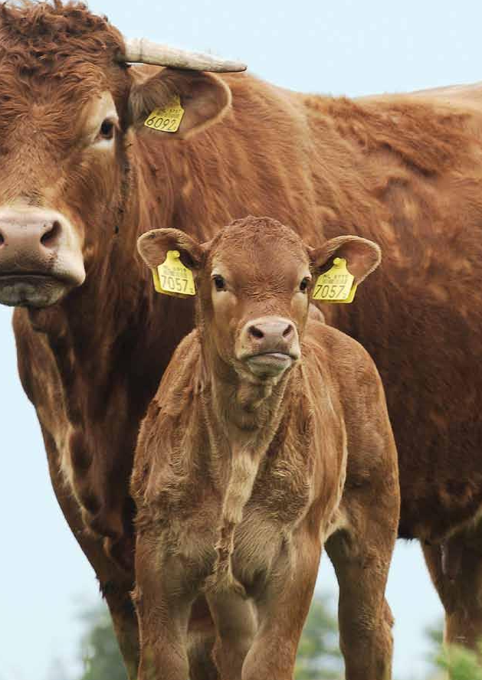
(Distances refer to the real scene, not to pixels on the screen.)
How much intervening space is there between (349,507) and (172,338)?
2.14 meters

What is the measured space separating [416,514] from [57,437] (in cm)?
268

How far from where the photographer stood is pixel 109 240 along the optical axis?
14086mm

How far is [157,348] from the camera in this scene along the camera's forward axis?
14.8m

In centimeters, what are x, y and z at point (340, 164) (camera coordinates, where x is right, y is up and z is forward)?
(52, 92, 1698)

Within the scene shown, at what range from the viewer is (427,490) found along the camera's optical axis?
17.0m

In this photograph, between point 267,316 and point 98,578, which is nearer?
point 267,316

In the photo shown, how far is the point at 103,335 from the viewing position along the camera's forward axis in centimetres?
1456

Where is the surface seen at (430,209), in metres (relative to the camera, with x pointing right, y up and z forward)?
(1.02, 0.70, 17.41)

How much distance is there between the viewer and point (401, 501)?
16891mm

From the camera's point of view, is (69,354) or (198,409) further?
(69,354)

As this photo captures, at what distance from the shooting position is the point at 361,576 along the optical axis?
1292cm

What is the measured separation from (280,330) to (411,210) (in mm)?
6653

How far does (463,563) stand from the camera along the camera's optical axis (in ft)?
63.3

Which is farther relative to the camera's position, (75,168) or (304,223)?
(304,223)

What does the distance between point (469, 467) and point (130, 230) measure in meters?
3.46

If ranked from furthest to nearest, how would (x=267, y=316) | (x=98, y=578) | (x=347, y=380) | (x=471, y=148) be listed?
1. (x=471, y=148)
2. (x=98, y=578)
3. (x=347, y=380)
4. (x=267, y=316)

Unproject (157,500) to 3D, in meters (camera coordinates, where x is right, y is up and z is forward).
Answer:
(-0.29, -0.56, 11.34)

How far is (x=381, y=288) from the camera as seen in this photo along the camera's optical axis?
651 inches

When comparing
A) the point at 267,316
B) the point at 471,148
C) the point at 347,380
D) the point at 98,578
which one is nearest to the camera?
the point at 267,316

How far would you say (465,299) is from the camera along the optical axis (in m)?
17.2

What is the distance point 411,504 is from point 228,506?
5993 millimetres

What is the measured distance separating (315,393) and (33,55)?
2229 mm
